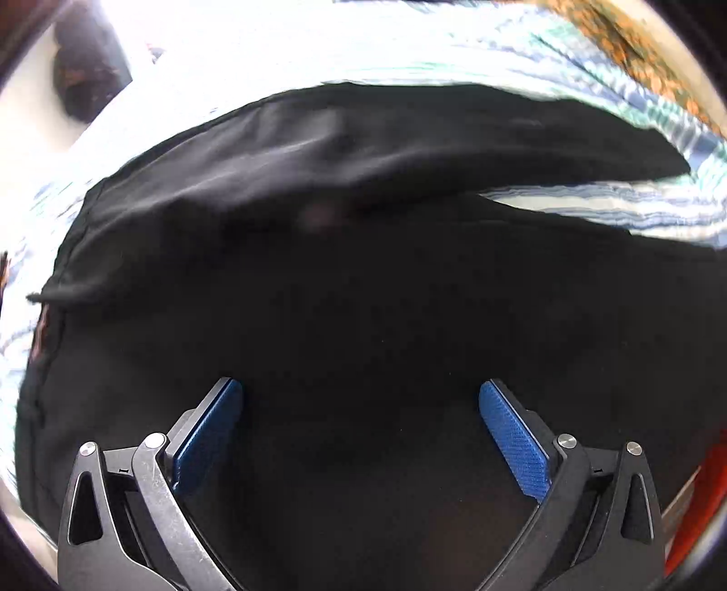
Q1. Compute the norm of the vector from pixel (295, 473) to the pants at (317, 227).
A1. 11.5 cm

Q2. Compute the norm of the vector from pixel (434, 504) to pixel (365, 493).
A2. 3.0 cm

Q3. Compute the norm of the vector from pixel (373, 473) to pixel (496, 471).
A3. 5.4 cm

Q4. Compute the norm of the vector from pixel (158, 407) to pixel (341, 440).
A4. 9.7 cm

